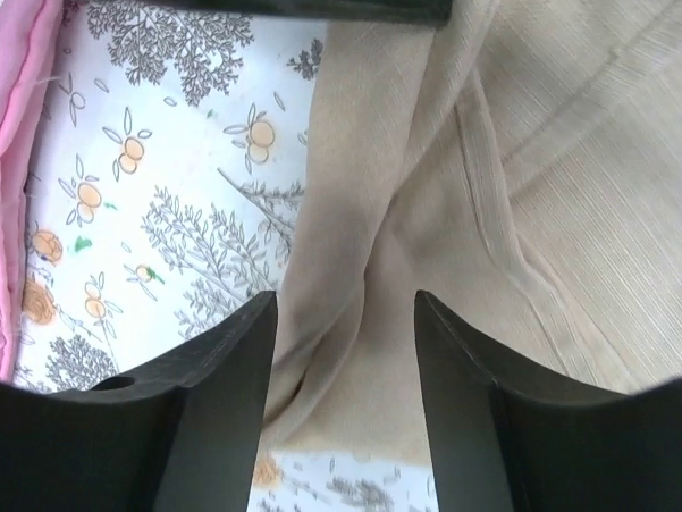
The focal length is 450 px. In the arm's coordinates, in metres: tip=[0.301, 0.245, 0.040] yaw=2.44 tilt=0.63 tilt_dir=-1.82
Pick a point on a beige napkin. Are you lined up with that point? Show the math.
Beige napkin: at (511, 159)
Where the gripper would land, going straight down: (356, 286)
Offset right in the image: about 0.049 m
Offset up in the image: about 0.046 m
Image right, in the arm's axes = (cos(yaw), sin(yaw)) = (cos(2.44), sin(2.44)) = (-0.764, 0.645)
Image up, in the arm's axes = (-sin(yaw), cos(yaw)) = (-0.645, -0.764)
Move = offset right * image right + offset up * image up = 0.049 * (-0.764, 0.645) + 0.046 * (-0.645, -0.764) = (-0.067, -0.004) m
Goal = tip + move = (0.301, 0.245) + (-0.067, -0.004) = (0.234, 0.241) m
Length of the move = sqrt((-0.067)^2 + (-0.004)^2) = 0.067 m
Lined up (within 0.02 m)? 0.067 >= 0.02, so no
